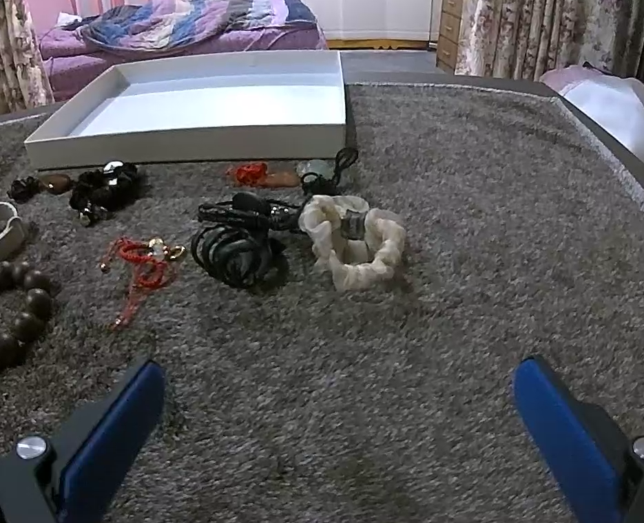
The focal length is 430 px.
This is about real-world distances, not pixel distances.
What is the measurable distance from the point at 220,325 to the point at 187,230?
9.2cm

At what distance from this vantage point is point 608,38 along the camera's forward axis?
134.9cm

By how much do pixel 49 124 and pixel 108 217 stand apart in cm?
20.6

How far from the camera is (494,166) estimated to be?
0.359m

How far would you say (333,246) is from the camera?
0.832 feet

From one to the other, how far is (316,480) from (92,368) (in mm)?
138

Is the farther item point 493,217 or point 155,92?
point 155,92

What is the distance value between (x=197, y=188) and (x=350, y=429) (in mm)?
234

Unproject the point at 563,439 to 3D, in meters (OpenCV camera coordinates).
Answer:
(0.053, 0.040, 0.077)

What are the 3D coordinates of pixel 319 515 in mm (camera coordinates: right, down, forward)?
(-2, 109, 158)

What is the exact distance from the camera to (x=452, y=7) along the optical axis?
2580 mm

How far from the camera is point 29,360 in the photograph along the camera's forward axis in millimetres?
209

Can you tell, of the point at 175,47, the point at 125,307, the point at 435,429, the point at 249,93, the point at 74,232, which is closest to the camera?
the point at 435,429

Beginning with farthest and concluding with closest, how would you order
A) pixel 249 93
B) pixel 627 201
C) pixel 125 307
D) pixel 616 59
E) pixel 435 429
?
pixel 616 59 > pixel 249 93 > pixel 627 201 > pixel 125 307 > pixel 435 429

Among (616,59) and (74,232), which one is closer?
(74,232)

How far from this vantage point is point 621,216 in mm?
305

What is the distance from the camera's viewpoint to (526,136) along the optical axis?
1.330ft

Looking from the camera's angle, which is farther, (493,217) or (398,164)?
(398,164)

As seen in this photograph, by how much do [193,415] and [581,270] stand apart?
0.264m

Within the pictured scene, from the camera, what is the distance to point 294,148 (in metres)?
0.357

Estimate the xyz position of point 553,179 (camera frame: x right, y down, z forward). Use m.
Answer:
(0.214, -0.074, 0.347)

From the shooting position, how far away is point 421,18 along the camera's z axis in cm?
328.0

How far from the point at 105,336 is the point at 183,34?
2230 millimetres
